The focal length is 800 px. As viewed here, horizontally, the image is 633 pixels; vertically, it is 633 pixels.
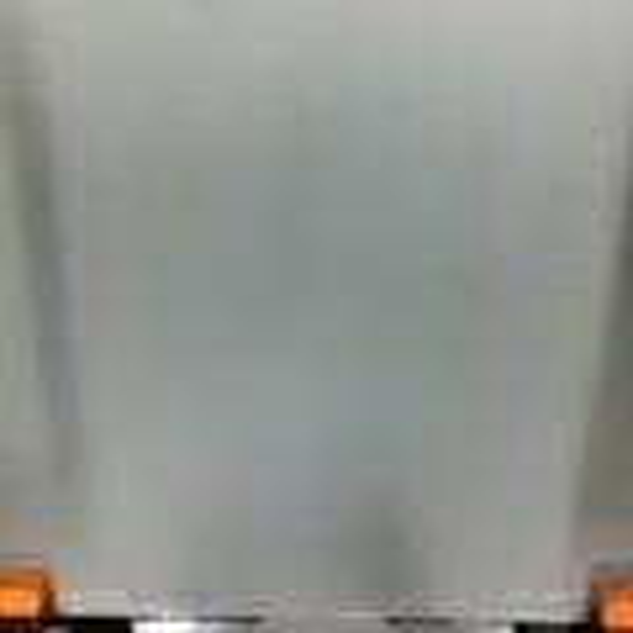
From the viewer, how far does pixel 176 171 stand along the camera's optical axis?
1.020ft

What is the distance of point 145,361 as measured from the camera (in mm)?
344

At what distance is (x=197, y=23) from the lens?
289 millimetres

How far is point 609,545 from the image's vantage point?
1.248 ft

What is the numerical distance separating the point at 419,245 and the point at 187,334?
0.105 metres

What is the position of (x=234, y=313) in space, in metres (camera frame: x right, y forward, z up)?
(-0.045, 0.334, 0.012)

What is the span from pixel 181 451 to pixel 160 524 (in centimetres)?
4.3

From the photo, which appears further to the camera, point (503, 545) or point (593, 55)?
point (503, 545)

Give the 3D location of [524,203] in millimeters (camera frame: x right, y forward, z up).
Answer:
(72, 314, 54)

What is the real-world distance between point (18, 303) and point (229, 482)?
120 mm

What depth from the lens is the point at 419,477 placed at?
36.7 cm

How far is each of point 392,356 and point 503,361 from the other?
47mm

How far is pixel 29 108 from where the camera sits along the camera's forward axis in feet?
0.991

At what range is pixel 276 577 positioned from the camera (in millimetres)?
391

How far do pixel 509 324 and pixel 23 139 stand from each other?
0.671ft

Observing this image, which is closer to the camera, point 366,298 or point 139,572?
point 366,298

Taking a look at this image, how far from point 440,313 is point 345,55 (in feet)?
0.357

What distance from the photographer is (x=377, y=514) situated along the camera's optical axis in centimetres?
37.5

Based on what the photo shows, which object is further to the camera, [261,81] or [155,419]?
[155,419]

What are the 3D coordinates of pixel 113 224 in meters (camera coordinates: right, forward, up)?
(-0.091, 0.320, 0.047)

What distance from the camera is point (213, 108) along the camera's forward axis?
301mm
